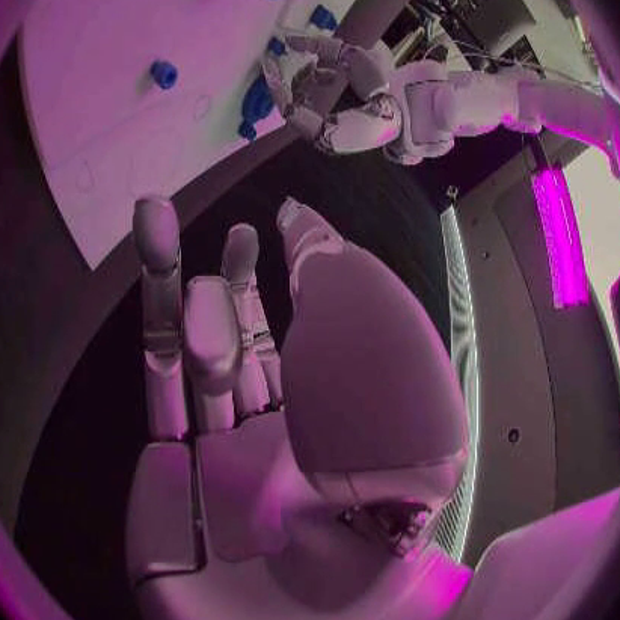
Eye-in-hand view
Between point (138, 195) and point (208, 124), the one closer to the camera is point (138, 195).
Point (160, 125) lies at roughly 107 mm from the camera.
From where the picture was taken, point (216, 128) is about 180 mm away.
In camera coordinates, point (180, 110) has a depth of 115 mm.
The distance from the camera to point (183, 124) comes out to 130 mm.
